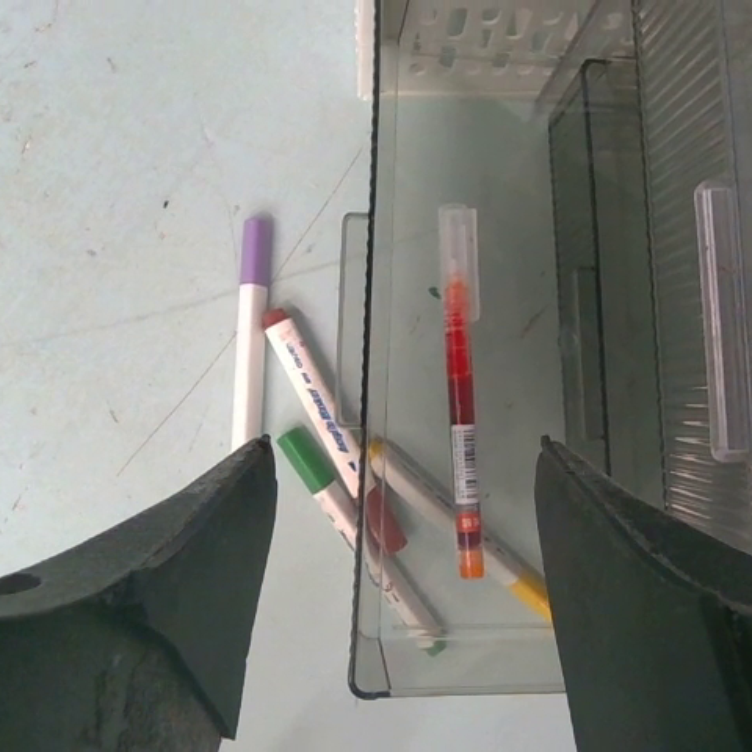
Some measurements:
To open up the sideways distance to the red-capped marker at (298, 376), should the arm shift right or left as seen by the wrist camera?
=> right
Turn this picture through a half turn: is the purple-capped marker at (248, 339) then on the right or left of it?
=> right
